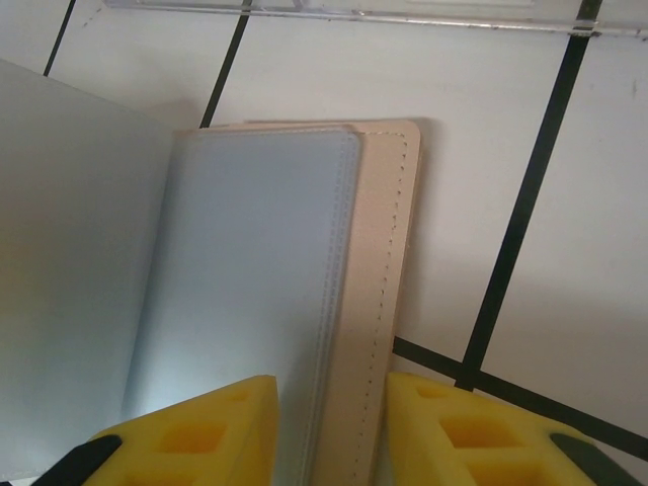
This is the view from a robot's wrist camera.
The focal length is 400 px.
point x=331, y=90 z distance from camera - 0.11 metres
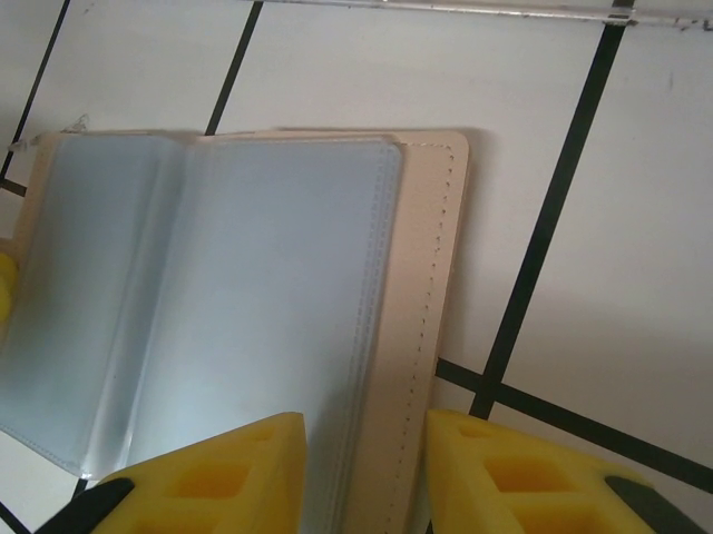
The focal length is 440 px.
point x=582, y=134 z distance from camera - 0.09 metres
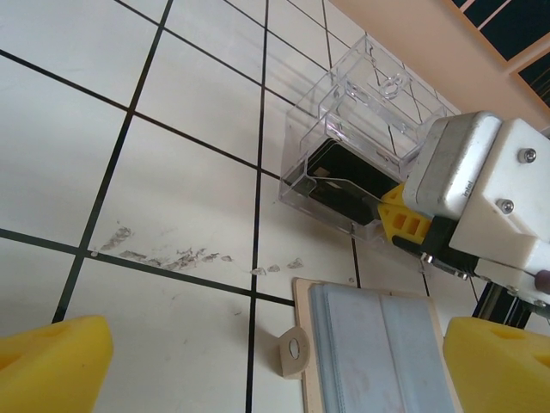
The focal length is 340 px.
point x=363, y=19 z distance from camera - 0.58 metres
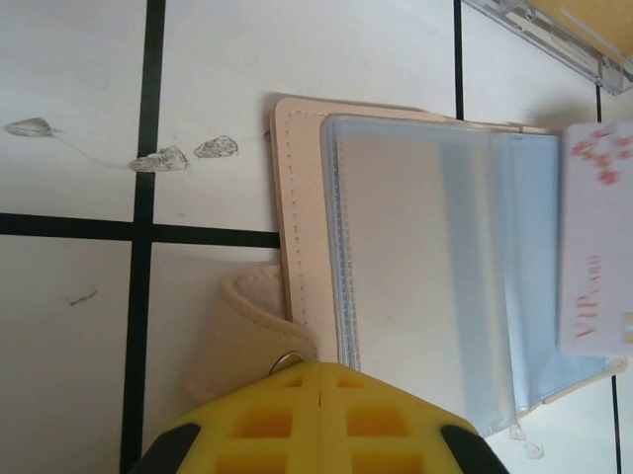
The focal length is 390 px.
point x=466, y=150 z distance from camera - 0.13 metres
